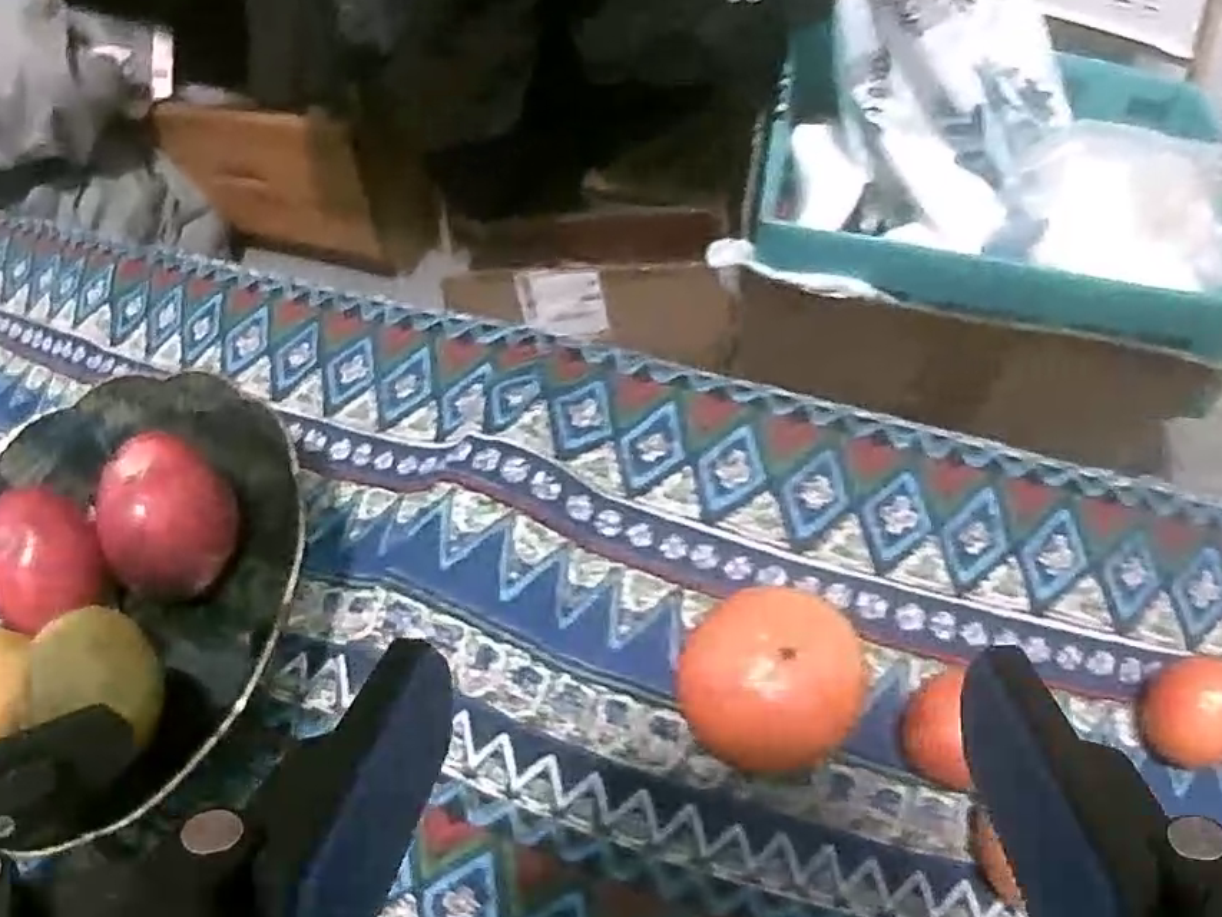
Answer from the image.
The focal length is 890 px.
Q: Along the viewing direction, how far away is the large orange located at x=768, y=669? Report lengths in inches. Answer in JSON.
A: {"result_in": 11.2}
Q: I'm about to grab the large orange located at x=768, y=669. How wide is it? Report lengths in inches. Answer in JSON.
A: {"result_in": 2.5}
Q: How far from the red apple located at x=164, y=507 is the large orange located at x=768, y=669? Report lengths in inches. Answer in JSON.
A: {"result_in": 10.2}
